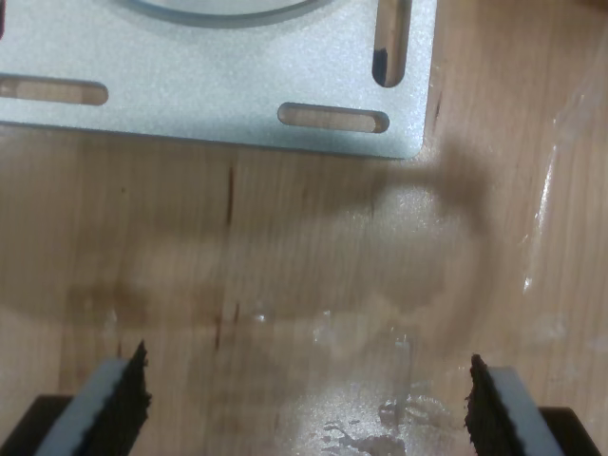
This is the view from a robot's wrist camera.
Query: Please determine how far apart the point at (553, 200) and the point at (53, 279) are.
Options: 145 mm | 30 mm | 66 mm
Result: 145 mm
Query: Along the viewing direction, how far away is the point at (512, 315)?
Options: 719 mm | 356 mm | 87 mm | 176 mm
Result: 176 mm
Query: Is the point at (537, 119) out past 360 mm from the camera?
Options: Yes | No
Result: No
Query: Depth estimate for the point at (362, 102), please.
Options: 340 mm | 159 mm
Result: 159 mm
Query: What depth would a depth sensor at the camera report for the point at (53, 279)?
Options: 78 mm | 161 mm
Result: 161 mm
